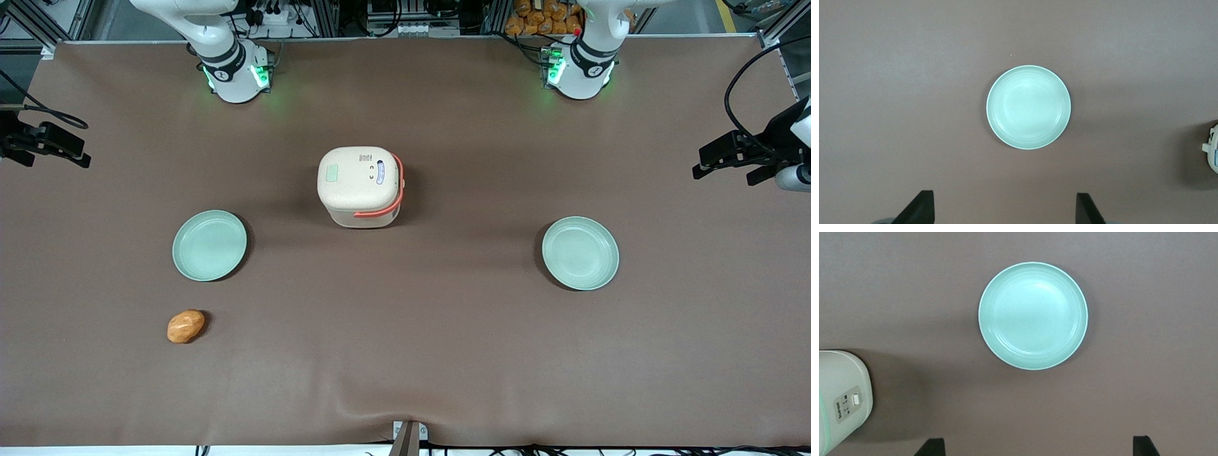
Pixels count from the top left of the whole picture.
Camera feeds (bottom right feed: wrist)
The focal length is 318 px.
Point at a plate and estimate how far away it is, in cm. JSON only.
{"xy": [1032, 316], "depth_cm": 59.3}
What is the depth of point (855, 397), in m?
0.55
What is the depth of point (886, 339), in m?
0.60
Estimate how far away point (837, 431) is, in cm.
50.1
